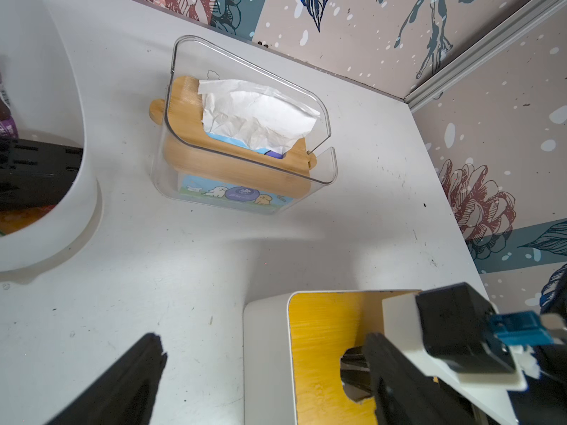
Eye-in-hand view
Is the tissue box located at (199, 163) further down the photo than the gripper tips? nope
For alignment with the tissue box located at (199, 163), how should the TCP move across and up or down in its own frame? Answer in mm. 59 mm left, 24 mm up
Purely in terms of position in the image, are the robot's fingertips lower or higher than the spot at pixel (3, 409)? higher
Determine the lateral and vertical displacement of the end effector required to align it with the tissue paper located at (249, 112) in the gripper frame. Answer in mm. 16 mm left, 60 mm up
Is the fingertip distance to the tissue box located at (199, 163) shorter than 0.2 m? yep
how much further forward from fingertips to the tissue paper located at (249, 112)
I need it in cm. 18.9 cm
